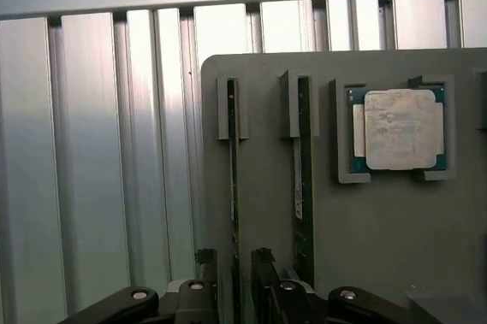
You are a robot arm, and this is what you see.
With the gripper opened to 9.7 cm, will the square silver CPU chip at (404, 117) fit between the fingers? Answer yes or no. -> Yes.
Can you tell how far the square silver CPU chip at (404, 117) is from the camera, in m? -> 0.178 m.
